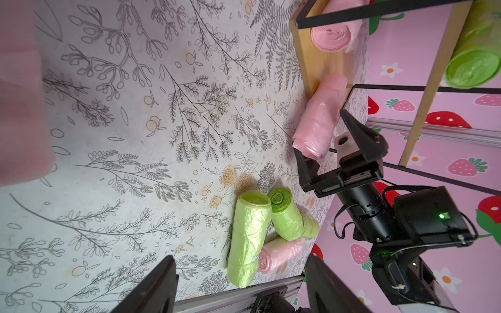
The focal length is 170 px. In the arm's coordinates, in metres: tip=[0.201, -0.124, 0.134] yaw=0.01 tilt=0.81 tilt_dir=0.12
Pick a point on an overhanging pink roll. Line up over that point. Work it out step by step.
Overhanging pink roll: pixel (333, 37)
Where the gripper would land: (155, 183)
Gap right in the picture ≈ 0.273 m
Gap up in the picture ≈ 0.147 m
Picture right, in the arm's axes = (cos(yaw), sin(yaw)) = (cos(0.01), sin(0.01)) = (1.000, 0.010)
Picture up, in the arm's axes = (-sin(yaw), cos(yaw)) = (-0.010, 1.000)
Move = gap right × picture right + gap up × picture up = 0.273 × (1.000, 0.010) + 0.147 × (-0.010, 1.000) = (0.272, 0.150) m
New position = tip + move = (0.201, -0.124) + (0.272, 0.150) = (0.473, 0.026) m
Length of the move = √(0.272² + 0.150²) = 0.311 m
Lined up to begin with (within 0.02 m)? 0.311 ≥ 0.02, so no
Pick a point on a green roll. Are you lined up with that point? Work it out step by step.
Green roll: pixel (253, 210)
Where the gripper would land: (155, 183)
Gap right in the picture ≈ 0.106 m
Gap up in the picture ≈ -0.069 m
Picture right, in the arm's axes = (cos(yaw), sin(yaw)) = (cos(0.01), sin(0.01)) = (1.000, 0.010)
Picture up, in the arm's axes = (-sin(yaw), cos(yaw)) = (-0.010, 1.000)
Move = gap right × picture right + gap up × picture up = 0.106 × (1.000, 0.010) + (-0.069) × (-0.010, 1.000) = (0.107, -0.068) m
New position = tip + move = (0.201, -0.124) + (0.107, -0.068) = (0.308, -0.192) m
Length of the move = √(0.107² + (-0.068)²) = 0.127 m
Lined up (within 0.02 m)? 0.127 ≥ 0.02, so no
